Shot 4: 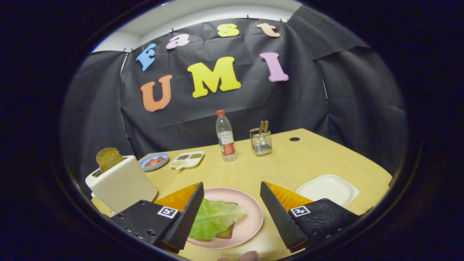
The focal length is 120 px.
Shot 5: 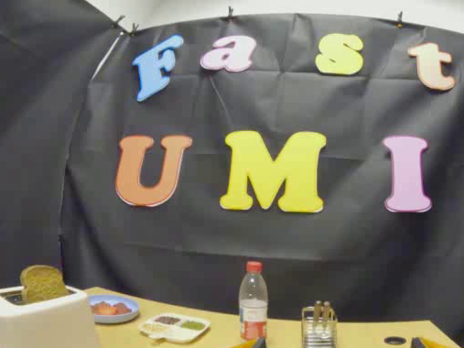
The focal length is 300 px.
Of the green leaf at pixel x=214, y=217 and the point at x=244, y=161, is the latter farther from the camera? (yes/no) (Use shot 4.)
Yes
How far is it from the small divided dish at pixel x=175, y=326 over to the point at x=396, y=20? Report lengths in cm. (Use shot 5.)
About 157.4 cm apart.
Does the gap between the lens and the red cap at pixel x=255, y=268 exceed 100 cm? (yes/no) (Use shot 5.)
No
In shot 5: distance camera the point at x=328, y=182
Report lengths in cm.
That's 96.1 cm.
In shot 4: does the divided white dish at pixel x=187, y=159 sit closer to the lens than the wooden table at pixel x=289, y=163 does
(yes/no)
No
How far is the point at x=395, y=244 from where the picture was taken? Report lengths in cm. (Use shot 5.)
It's about 84.0 cm away.
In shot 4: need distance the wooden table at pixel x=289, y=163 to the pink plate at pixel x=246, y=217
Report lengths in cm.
They're about 26.6 cm apart.
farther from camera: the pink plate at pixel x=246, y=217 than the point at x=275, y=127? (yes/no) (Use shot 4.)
No
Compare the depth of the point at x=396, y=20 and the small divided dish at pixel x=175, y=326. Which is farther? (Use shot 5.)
I'd go with the point at x=396, y=20.
